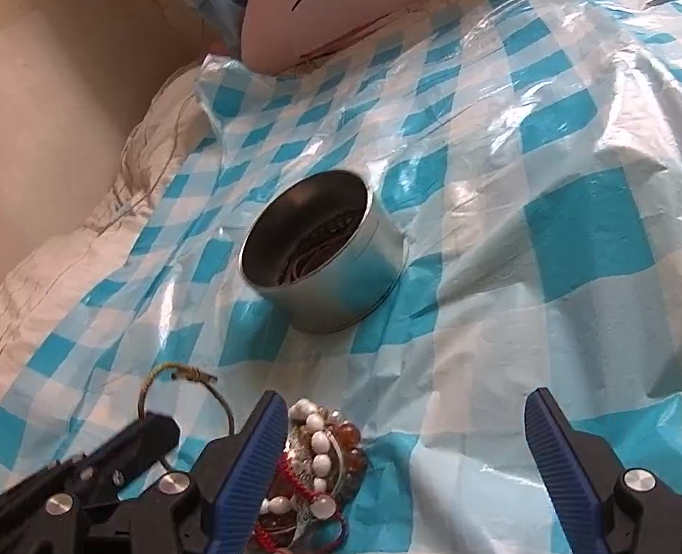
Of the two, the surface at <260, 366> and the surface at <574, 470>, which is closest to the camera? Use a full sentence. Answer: Of the surface at <260, 366> and the surface at <574, 470>, the shallower in depth is the surface at <574, 470>.
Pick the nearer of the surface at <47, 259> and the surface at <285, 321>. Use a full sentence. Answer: Between the surface at <47, 259> and the surface at <285, 321>, the one more in the foreground is the surface at <285, 321>.
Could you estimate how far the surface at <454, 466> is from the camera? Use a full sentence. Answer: The surface at <454, 466> is at a depth of 0.148 metres.
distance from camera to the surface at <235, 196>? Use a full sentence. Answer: In camera coordinates, the surface at <235, 196> has a depth of 0.545 metres.
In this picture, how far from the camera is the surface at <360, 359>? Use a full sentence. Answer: Measured from the camera, the surface at <360, 359> is 0.228 metres away.
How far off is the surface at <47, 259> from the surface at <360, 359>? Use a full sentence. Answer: The estimated distance from the surface at <47, 259> to the surface at <360, 359> is 0.605 metres.
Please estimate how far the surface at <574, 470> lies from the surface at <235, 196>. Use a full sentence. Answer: The distance from the surface at <574, 470> to the surface at <235, 196> is 0.530 metres.
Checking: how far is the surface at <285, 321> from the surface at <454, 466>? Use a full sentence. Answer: A straight line from the surface at <285, 321> to the surface at <454, 466> would be 0.166 metres long.
